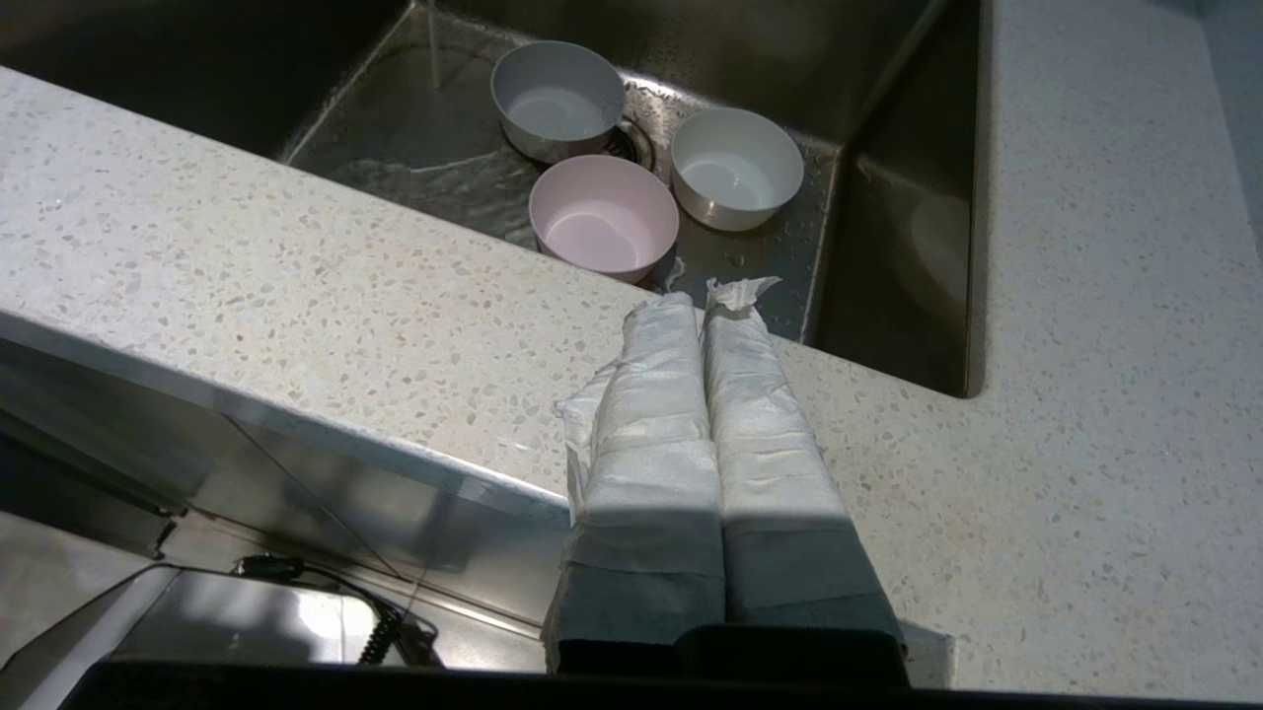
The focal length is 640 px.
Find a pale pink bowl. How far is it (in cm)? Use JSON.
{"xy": [603, 205], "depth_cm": 55.8}
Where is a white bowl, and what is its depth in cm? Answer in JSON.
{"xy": [734, 154], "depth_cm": 60.9}
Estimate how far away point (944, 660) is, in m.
0.222
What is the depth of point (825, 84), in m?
0.593
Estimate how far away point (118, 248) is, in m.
0.238
